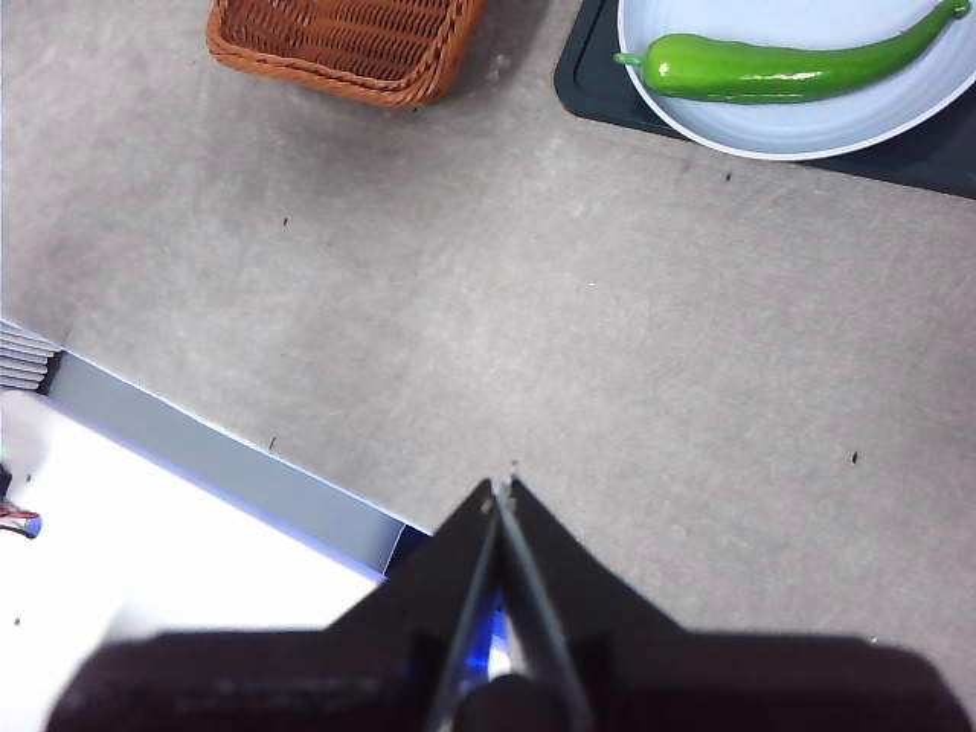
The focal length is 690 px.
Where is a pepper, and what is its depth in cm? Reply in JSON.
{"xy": [687, 64], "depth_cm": 36.1}
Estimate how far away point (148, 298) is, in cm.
52.5
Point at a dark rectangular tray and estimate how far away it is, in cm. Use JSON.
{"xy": [934, 156], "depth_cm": 35.2}
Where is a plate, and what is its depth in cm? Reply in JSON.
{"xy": [839, 125], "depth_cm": 36.3}
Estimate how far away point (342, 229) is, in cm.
47.5
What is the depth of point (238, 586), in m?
0.509
